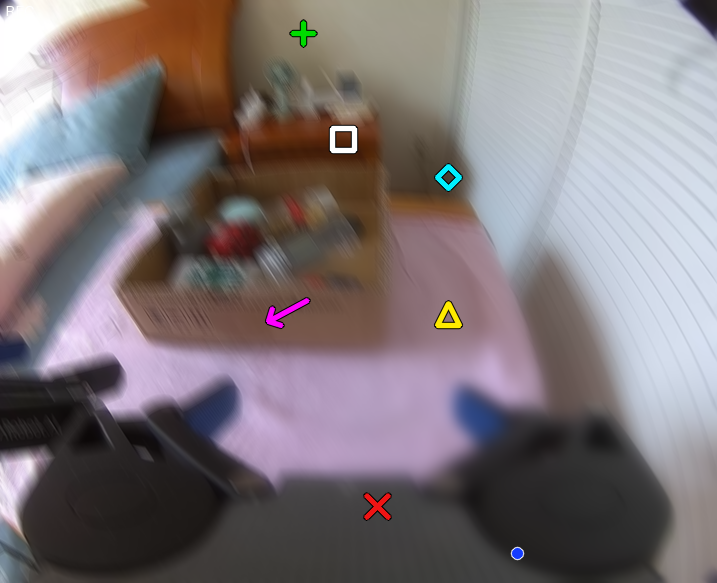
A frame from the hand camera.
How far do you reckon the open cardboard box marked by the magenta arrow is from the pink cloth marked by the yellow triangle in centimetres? 17.8 cm.
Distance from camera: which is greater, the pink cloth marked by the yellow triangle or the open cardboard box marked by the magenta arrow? The pink cloth.
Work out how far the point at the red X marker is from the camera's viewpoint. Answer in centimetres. 5.0 cm.
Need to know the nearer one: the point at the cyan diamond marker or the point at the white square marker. The point at the white square marker.
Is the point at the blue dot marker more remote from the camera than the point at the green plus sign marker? No.
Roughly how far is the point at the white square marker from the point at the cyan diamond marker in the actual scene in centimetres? 63.3 cm.
